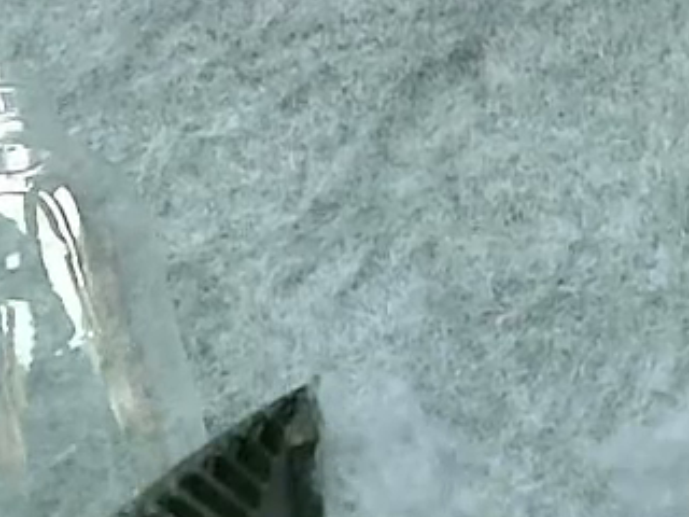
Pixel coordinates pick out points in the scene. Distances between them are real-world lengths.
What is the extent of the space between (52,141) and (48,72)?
16mm

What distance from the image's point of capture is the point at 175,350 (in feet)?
0.580

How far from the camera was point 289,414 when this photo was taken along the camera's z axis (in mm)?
130

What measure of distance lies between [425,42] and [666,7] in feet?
0.157

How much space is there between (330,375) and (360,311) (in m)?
0.013

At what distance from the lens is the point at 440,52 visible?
193mm

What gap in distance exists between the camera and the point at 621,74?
0.187 m

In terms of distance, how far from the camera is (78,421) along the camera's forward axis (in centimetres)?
17.4

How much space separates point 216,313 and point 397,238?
0.036 metres

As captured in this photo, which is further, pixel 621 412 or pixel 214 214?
pixel 214 214

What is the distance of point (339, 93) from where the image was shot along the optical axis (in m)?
0.192

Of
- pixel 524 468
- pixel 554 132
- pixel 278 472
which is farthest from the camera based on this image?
pixel 554 132

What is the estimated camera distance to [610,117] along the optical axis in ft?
0.604

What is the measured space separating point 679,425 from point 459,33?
3.40 inches

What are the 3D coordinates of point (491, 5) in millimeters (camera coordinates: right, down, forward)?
(30, -51, 195)

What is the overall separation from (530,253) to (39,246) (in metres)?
0.092

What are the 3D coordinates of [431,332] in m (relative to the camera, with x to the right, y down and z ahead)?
(0.016, 0.013, 0.173)

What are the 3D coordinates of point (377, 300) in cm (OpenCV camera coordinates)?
(0.6, 0.8, 17.6)

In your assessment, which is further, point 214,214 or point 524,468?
point 214,214

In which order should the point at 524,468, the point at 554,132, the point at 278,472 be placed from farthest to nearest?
the point at 554,132 > the point at 524,468 > the point at 278,472

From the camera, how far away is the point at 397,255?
179mm

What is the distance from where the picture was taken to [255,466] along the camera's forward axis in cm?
12.0

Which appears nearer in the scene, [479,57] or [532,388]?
[532,388]
